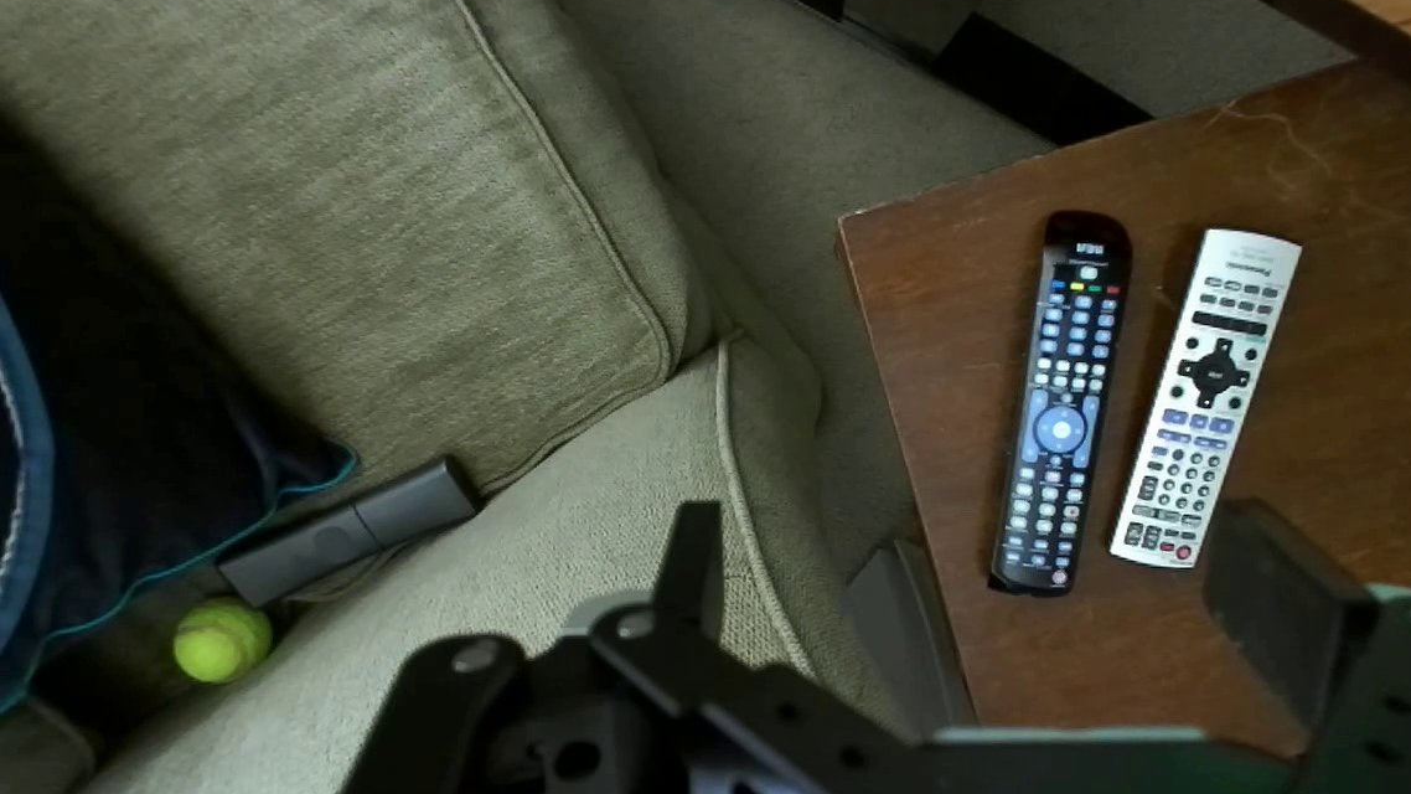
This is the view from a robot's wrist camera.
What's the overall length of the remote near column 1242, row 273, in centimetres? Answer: 19.2 centimetres
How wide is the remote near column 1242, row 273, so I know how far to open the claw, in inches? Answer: 2.0 inches
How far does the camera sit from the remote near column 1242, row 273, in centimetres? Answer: 48.1 centimetres
